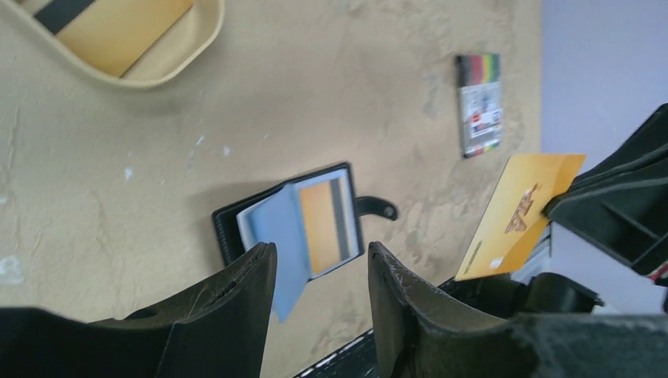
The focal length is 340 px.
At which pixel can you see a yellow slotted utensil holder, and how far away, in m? This photo doesn't show any yellow slotted utensil holder.
